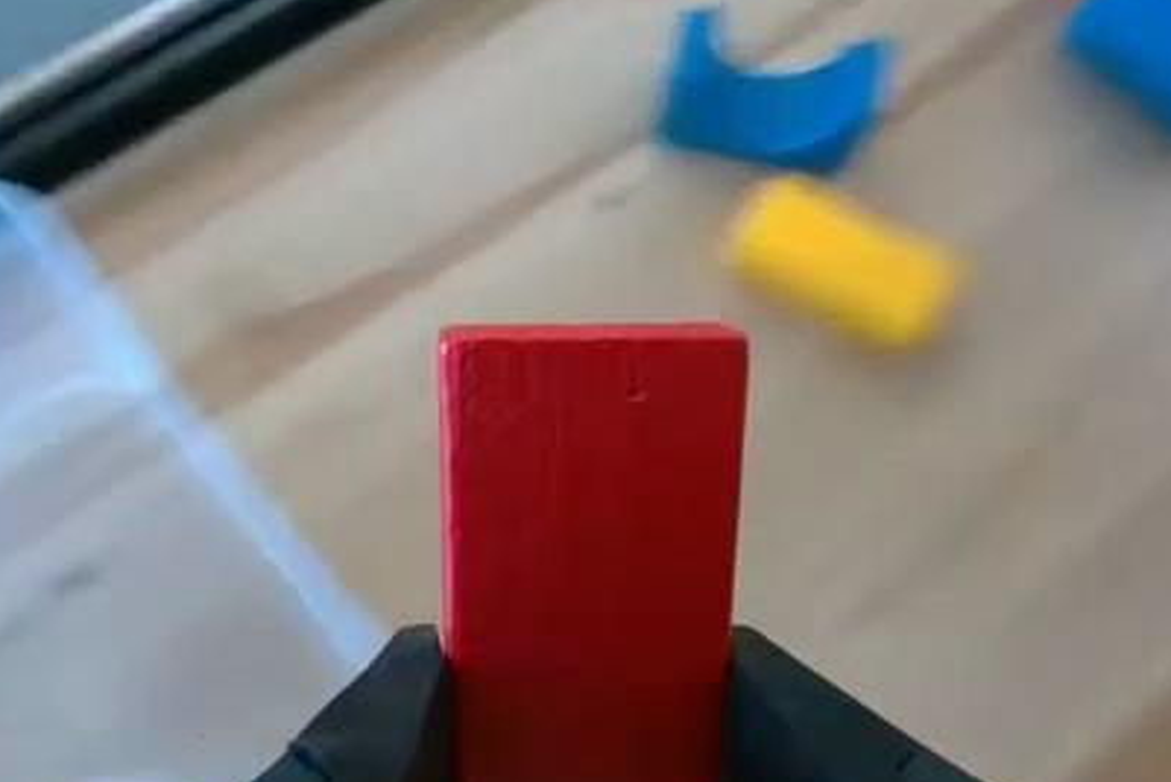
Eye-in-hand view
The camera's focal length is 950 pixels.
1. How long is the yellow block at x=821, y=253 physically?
2.6 inches
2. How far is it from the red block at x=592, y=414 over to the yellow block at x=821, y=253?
8.7 inches
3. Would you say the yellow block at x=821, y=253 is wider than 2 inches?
no
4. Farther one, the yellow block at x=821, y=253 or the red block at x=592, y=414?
the yellow block
